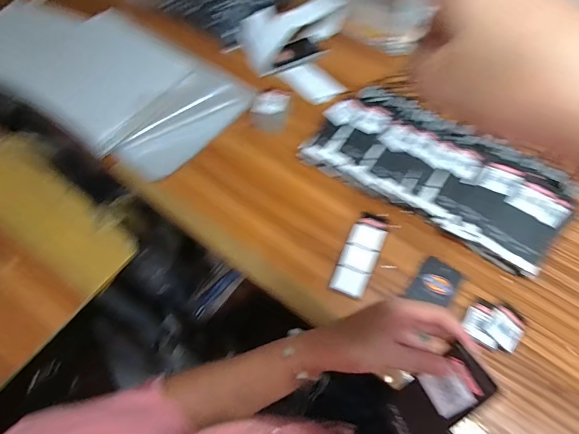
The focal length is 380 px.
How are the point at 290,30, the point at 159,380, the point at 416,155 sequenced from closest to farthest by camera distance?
1. the point at 159,380
2. the point at 416,155
3. the point at 290,30

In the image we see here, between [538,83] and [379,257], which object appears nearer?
[538,83]

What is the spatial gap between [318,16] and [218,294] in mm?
957

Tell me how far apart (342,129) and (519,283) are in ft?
1.024

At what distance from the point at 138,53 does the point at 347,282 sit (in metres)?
0.768

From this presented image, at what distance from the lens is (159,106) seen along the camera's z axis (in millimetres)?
649

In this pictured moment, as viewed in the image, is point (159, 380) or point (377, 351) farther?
point (159, 380)

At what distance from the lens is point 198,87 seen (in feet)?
2.252

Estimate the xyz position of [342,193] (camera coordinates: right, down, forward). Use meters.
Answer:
(0.086, -0.038, 0.618)

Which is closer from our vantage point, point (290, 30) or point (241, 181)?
point (241, 181)

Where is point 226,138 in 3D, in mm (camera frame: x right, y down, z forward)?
(-93, -114, 556)

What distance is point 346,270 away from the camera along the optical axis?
0.484 meters

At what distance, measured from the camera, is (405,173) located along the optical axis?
533 mm

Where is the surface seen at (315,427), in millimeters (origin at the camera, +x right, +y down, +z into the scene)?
(31, 250, 451)

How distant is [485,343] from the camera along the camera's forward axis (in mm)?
436

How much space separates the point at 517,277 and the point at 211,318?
1095mm

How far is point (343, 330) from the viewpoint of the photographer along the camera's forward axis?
1.120ft

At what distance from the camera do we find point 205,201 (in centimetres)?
53.5

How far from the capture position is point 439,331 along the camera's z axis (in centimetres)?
31.9

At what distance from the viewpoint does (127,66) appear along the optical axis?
935 mm

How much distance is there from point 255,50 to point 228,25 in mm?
98

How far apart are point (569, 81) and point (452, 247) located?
40.4 centimetres

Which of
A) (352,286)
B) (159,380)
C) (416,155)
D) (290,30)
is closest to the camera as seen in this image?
(159,380)
